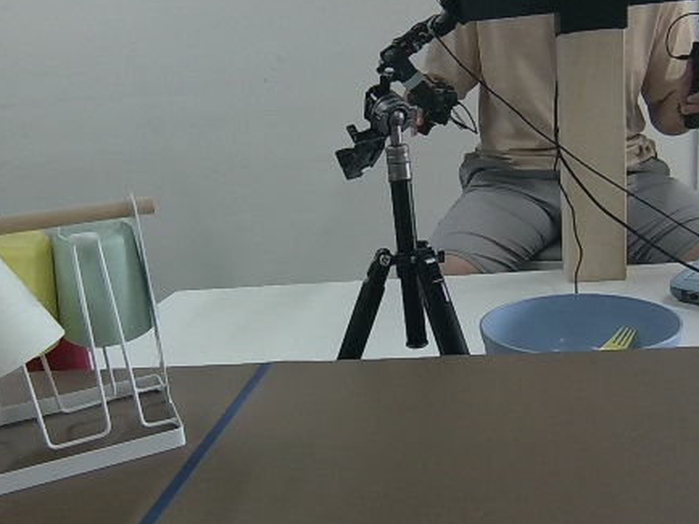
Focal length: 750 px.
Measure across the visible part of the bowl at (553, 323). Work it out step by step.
Real span ≈ 19.6 cm
Edges: (480, 326), (678, 318)
Span in pixels = √((678 - 480)² + (326 - 318)²) = 198 px
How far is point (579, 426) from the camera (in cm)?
51.9
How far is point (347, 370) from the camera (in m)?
0.66
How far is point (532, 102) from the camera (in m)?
1.61
